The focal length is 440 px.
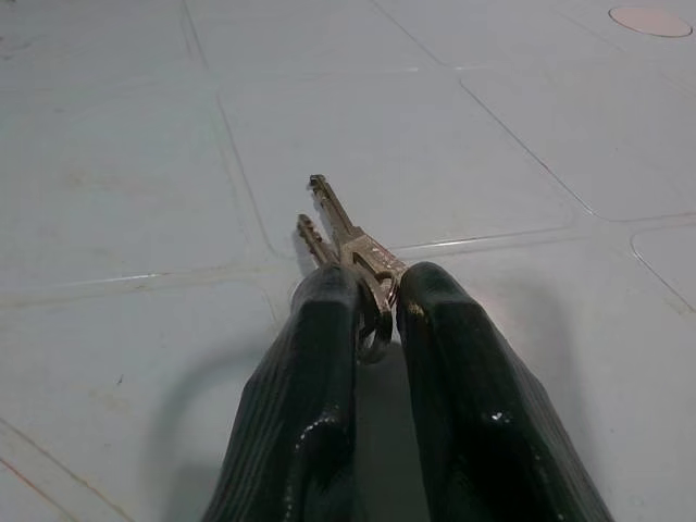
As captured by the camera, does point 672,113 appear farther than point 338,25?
No

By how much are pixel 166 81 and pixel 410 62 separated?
12.3 cm

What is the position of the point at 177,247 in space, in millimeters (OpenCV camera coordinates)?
(-53, -3, 140)

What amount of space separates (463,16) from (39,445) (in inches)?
11.92

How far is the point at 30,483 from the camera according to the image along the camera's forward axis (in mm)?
94

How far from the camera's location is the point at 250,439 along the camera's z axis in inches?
2.39

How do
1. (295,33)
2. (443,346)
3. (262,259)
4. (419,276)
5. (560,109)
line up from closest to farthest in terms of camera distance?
(443,346), (419,276), (262,259), (560,109), (295,33)

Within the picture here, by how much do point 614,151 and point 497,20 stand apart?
0.467 ft

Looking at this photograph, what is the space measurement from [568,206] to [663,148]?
0.070 metres

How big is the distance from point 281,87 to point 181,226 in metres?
0.097

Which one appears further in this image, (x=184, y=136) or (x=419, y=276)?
(x=184, y=136)

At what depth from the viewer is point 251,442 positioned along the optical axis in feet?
0.198

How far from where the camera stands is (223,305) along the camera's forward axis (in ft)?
0.413

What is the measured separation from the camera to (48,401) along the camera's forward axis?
105 mm

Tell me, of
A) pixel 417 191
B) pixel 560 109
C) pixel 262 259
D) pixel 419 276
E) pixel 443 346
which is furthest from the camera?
pixel 560 109

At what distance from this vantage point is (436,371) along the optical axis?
68 mm

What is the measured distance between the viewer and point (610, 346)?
0.124 metres

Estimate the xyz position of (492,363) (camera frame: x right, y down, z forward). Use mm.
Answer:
(21, 16, 64)

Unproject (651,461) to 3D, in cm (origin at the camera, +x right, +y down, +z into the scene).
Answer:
(7.1, 4.8, 10.3)

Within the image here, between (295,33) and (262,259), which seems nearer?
(262,259)

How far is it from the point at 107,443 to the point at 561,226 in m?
0.151

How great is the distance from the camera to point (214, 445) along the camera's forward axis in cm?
10.0

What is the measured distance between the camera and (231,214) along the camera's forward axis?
150 millimetres
